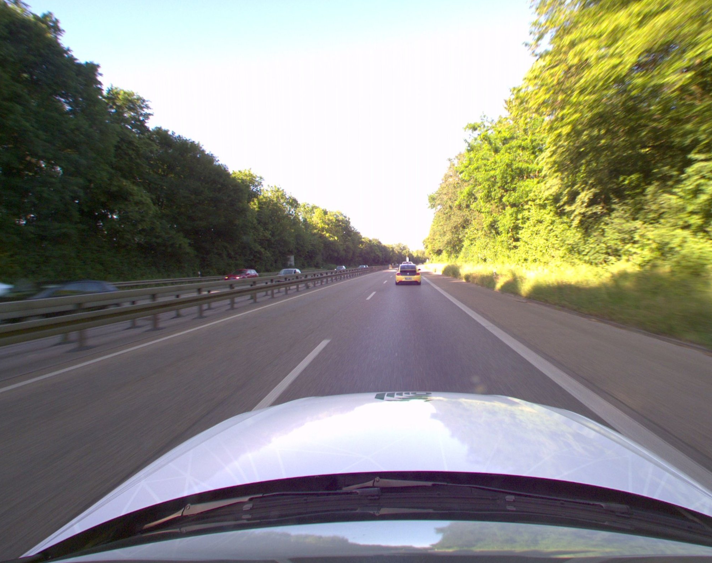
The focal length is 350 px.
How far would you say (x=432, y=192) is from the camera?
61.8 meters

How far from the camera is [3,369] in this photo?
663cm

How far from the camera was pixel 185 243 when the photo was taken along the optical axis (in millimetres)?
35333

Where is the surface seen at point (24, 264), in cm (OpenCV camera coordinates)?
(-2061, -118, 2467)

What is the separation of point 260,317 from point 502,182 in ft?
66.5

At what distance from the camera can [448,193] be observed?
49.9 metres

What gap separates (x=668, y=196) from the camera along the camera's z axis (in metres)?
9.56

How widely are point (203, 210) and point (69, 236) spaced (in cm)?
1234

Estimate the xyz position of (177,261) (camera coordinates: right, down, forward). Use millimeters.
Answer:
(-18035, -2124, 38319)

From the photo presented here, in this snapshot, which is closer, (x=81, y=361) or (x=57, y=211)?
(x=81, y=361)

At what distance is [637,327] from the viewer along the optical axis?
6.98 meters

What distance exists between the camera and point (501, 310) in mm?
10393

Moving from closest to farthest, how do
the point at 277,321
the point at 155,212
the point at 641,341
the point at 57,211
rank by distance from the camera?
the point at 641,341, the point at 277,321, the point at 57,211, the point at 155,212

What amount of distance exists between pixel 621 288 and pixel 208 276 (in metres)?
41.8

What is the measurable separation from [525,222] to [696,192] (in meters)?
15.2

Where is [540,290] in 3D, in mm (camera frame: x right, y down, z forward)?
(6966, 318, 12252)

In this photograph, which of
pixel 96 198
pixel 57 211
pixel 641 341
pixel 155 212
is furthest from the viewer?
pixel 155 212

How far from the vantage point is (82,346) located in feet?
27.3

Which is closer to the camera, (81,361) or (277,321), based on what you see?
(81,361)

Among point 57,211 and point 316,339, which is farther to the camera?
point 57,211

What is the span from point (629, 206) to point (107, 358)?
1652cm

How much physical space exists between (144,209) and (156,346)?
27556 mm

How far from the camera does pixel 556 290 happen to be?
1118cm
